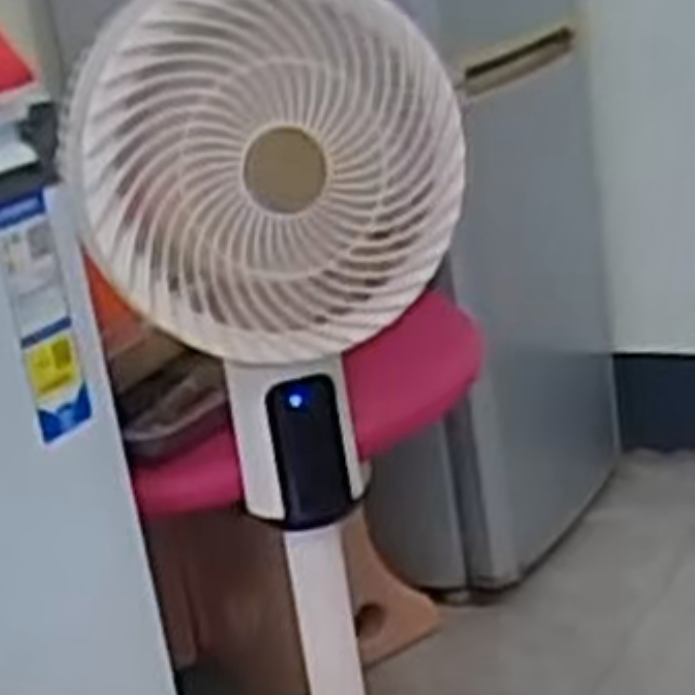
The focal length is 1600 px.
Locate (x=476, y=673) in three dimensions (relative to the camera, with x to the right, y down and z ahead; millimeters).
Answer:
(172, 435, 2115)

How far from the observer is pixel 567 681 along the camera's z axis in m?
2.100

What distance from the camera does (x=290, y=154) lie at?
0.995 m

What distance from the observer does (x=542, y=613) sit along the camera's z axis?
2.283m

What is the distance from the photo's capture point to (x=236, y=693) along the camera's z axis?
6.627 feet

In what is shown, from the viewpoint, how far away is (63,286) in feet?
4.402

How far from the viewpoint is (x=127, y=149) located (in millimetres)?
957

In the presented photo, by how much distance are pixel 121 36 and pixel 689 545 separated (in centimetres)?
166.0

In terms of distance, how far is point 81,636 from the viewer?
1.428 m

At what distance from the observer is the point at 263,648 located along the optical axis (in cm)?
191.9

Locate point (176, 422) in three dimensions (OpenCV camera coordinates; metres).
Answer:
(-0.164, 0.074, 1.580)

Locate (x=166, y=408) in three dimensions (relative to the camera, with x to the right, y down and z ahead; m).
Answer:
(-0.177, 0.062, 1.614)

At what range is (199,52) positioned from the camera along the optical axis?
953 millimetres

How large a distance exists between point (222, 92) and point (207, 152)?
0.036m

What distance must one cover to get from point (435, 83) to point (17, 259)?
1.434 ft

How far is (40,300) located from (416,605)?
3.475 ft

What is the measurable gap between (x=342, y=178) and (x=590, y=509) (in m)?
1.564
